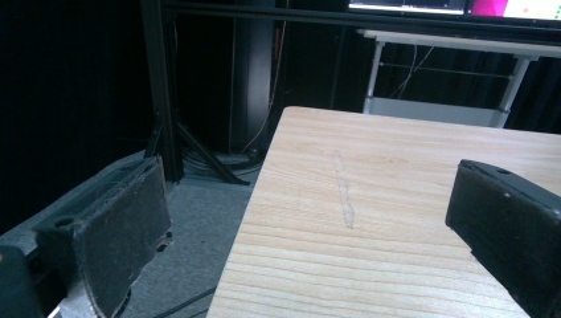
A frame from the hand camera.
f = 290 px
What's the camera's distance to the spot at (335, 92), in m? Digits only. 1.85
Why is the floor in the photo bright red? The floor isn't bright red; it is grey.
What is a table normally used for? A table is normally used for holding things on a flat surface while people work or eat.
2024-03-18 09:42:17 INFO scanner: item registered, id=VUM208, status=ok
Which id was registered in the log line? The registered id is VUM208.
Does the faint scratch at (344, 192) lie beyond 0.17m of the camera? yes
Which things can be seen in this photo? In view are two dark gripper fingers, a light wood tabletop, a black metal frame, a white table or stand, some cables, part of a lit screen and the floor.
